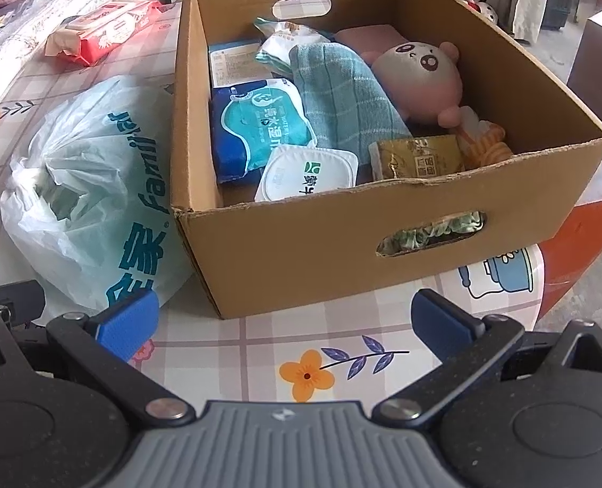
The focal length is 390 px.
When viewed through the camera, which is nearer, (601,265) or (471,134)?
(471,134)

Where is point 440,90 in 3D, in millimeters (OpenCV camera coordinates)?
(131, -139, 331)

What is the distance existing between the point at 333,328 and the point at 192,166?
0.144 m

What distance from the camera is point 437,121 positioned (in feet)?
1.126

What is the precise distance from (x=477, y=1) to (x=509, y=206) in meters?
1.642

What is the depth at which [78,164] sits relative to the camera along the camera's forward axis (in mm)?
230

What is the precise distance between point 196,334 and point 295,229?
0.390ft

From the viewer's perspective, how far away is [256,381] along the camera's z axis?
252 mm

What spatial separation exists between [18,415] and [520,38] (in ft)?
6.578

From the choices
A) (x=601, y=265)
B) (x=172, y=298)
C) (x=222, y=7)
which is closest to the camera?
(x=172, y=298)

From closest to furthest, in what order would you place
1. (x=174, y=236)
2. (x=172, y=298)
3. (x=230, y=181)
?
(x=174, y=236)
(x=172, y=298)
(x=230, y=181)

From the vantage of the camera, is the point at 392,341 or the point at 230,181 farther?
the point at 230,181

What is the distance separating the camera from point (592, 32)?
0.820 m

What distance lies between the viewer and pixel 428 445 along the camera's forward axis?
52 millimetres

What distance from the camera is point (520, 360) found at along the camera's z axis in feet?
0.256

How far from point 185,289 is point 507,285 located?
25.1cm

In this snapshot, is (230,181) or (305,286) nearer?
(305,286)

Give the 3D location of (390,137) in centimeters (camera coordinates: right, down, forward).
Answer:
(7.6, -8.8, 32.1)

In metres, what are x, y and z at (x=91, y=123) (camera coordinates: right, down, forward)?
(-0.154, -0.086, 0.254)

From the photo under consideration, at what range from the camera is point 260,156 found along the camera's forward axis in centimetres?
30.6

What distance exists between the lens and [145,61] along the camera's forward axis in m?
0.500

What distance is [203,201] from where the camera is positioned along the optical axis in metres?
0.220

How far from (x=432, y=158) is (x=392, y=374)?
0.169m
